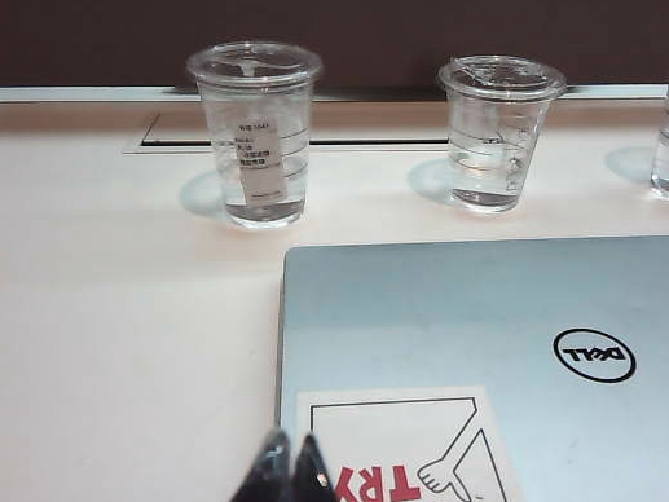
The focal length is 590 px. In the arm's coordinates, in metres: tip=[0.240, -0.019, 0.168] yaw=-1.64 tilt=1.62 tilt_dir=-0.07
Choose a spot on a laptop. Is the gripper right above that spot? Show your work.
Laptop: at (606, 346)
Going straight down, the gripper lands: below the picture
Gap right in the picture: about 0.142 m
Gap up in the picture: about 0.186 m
Picture right, in the arm's axes = (cos(yaw), sin(yaw)) = (cos(-1.64), sin(-1.64)) = (-0.069, -0.998)
Picture up, in the arm's axes = (-sin(yaw), cos(yaw)) = (0.998, -0.069)
Move = gap right * picture right + gap up * picture up = 0.142 * (-0.069, -0.998) + 0.186 * (0.998, -0.069) = (0.176, -0.155) m
Goal = tip + move = (0.240, -0.019) + (0.176, -0.155) = (0.416, -0.174) m
Length of the move = sqrt(0.176^2 + (-0.155)^2) = 0.235 m
Lined up (within 0.02 m)? 0.235 >= 0.02, so no
